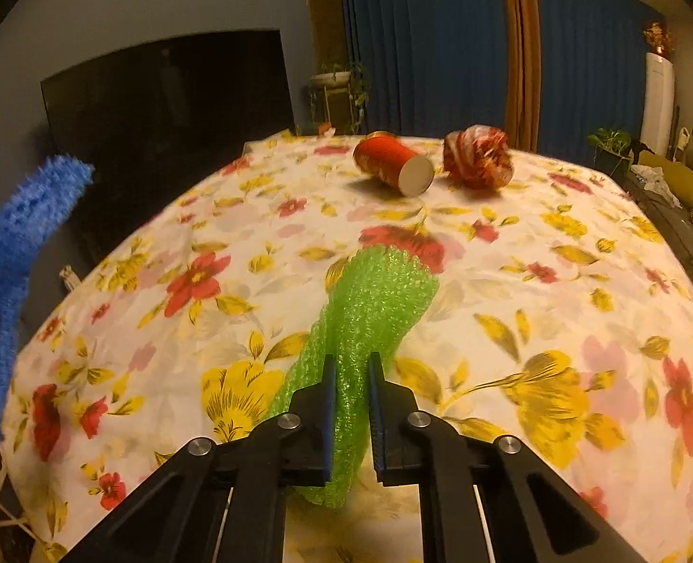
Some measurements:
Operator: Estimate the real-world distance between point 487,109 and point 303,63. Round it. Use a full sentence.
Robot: From point 487,109 to point 303,63 it is 183 centimetres.
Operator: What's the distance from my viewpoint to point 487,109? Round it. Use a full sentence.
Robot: Point 487,109 has a depth from the camera of 235 centimetres.
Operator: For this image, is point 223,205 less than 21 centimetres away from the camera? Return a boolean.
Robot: false
